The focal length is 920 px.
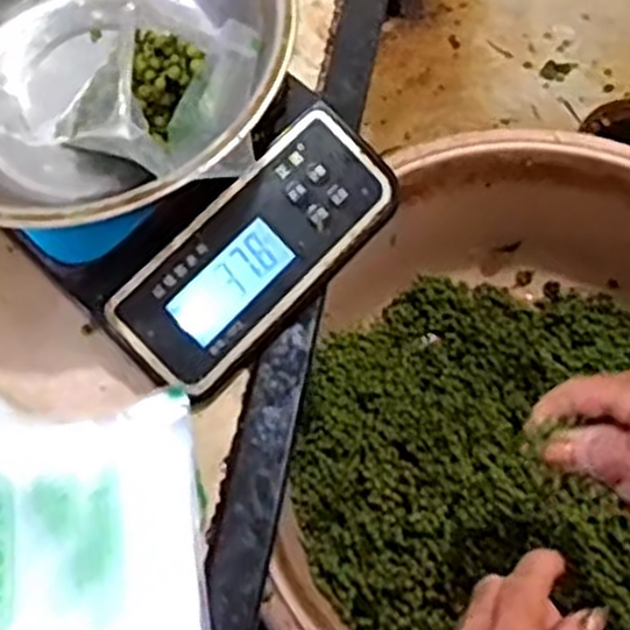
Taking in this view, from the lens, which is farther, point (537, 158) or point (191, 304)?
point (537, 158)

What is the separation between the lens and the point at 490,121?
0.988m

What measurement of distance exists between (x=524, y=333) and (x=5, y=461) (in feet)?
1.325

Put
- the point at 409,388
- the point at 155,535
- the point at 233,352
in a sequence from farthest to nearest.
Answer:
the point at 409,388 > the point at 233,352 > the point at 155,535

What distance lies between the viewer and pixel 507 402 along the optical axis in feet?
2.224

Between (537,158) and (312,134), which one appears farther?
(537,158)

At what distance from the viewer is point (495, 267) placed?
0.728 meters

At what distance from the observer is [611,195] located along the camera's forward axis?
630 mm

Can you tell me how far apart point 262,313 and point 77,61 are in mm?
155

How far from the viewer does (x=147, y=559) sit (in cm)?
39.1

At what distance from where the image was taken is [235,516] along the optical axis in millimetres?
419

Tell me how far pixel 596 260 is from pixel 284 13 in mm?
386

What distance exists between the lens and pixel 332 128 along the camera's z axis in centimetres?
44.7

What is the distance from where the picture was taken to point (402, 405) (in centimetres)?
68.1

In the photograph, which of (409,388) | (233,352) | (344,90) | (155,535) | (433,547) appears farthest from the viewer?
(409,388)

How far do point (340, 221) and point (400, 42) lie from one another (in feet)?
2.128

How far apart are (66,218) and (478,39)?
30.63 inches

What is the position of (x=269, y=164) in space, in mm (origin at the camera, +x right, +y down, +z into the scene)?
(-22, -73, 439)

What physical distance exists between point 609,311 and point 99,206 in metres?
0.463

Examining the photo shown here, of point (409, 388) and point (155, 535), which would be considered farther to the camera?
point (409, 388)

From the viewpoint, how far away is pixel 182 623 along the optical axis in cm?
38.1

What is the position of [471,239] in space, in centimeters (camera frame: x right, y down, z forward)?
(11.7, -5.8, 69.1)

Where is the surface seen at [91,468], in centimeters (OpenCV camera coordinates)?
(-9.5, 6.4, 40.4)
